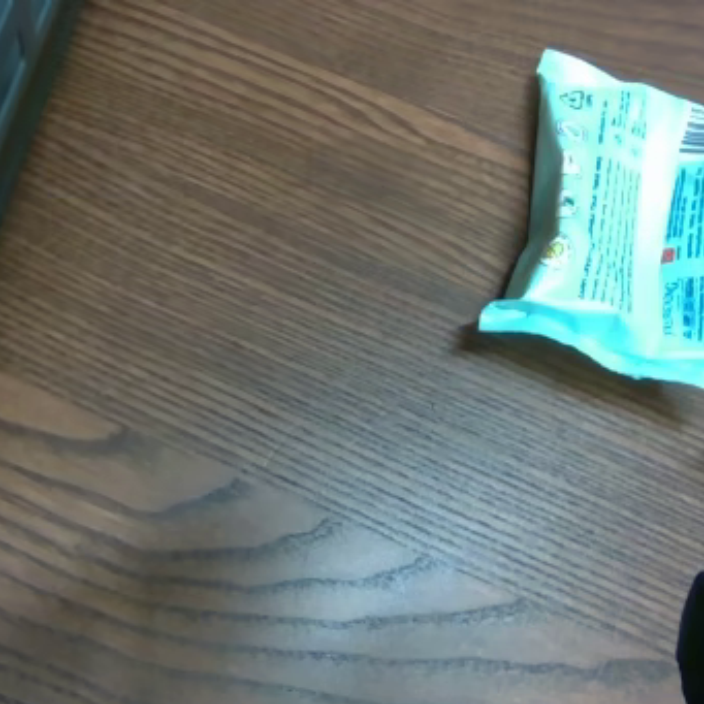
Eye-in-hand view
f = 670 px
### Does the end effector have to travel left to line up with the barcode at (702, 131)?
Nope.

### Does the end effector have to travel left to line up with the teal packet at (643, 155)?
Nope.

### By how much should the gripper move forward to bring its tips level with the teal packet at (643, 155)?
Around 17cm.

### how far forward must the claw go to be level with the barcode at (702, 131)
Around 18cm.

